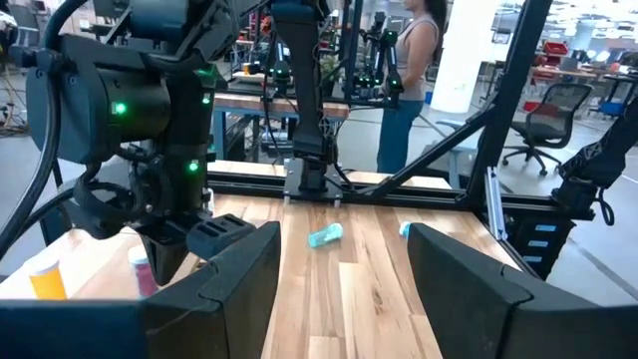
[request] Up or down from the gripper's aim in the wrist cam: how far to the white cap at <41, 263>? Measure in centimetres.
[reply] down 12.8
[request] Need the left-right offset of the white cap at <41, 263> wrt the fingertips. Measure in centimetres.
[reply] left 28.6
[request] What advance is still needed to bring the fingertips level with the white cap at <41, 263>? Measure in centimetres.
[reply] 17.1
